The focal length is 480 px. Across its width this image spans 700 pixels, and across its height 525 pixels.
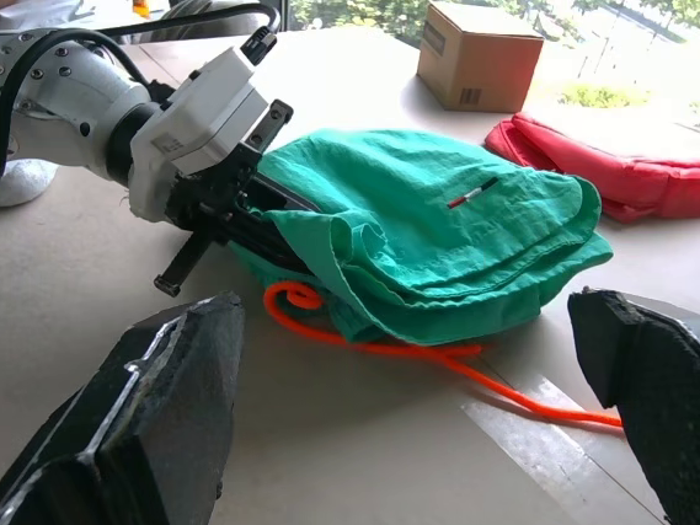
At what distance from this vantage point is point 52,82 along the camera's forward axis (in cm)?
25.1

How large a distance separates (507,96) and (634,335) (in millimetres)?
563

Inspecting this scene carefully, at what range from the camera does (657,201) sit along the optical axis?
439mm

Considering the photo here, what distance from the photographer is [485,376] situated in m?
0.266

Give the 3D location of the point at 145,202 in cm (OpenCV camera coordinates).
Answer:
(-10.7, -3.1, 25.5)

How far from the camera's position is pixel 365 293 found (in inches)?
10.11

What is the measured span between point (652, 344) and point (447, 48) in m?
0.551

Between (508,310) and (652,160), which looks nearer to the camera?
(508,310)

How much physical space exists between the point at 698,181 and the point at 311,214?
15.96 inches

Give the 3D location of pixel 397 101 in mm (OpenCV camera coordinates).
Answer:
(58, -195, 583)

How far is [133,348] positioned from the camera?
7.2 centimetres

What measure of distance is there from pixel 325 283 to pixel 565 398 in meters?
0.150

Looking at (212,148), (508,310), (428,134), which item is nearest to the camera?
(212,148)

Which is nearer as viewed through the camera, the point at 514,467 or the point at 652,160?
the point at 514,467

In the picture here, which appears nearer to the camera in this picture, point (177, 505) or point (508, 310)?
point (177, 505)

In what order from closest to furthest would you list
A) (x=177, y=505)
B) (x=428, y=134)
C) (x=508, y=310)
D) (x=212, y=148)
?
(x=177, y=505) < (x=212, y=148) < (x=508, y=310) < (x=428, y=134)

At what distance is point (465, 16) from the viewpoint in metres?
0.560

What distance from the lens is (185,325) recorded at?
7.7cm

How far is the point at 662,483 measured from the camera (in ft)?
0.244

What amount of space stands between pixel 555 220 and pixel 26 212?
1.186 feet

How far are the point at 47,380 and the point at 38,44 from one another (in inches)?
6.67

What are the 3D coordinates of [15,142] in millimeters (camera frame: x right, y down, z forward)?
(-187, -68, 274)

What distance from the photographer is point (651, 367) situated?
0.249 ft
